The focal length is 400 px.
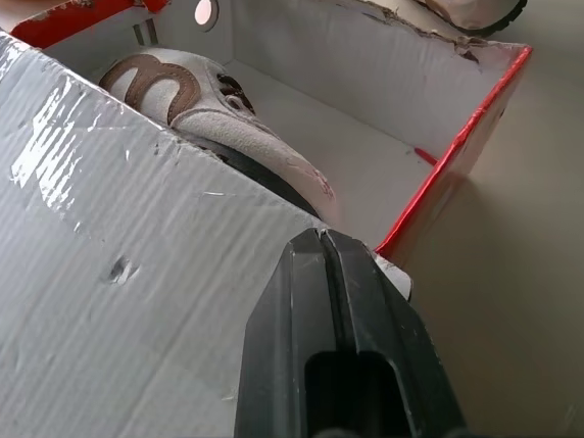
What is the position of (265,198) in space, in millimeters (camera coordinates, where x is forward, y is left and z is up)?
(92, 6, 5)

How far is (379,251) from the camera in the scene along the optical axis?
0.116 m

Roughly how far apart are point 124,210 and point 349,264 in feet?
0.196

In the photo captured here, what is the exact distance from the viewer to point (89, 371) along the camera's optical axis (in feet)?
0.314

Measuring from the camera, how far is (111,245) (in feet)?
0.331

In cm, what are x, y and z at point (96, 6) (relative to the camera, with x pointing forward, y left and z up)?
(14.8, 7.2, 7.8)

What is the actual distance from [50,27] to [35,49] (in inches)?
0.99

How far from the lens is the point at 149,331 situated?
0.308 ft

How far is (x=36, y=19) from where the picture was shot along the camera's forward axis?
139 millimetres

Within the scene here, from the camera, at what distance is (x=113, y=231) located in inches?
4.00

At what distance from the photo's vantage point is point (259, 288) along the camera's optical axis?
0.287 ft

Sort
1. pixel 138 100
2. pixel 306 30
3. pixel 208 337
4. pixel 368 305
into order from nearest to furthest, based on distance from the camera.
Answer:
pixel 368 305
pixel 208 337
pixel 138 100
pixel 306 30

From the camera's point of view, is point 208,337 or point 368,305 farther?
point 208,337

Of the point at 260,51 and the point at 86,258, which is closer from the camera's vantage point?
the point at 86,258

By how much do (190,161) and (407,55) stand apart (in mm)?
118

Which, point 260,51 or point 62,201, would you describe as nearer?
point 62,201

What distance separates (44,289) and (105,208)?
0.087 feet

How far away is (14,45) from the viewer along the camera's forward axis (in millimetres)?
126

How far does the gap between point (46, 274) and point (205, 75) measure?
0.080m

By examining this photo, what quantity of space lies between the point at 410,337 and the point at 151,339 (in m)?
0.060

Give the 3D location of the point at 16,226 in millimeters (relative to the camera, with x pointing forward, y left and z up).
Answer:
(110, 76, -2)

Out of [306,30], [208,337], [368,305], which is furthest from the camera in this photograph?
[306,30]

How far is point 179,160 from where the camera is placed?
10.1cm
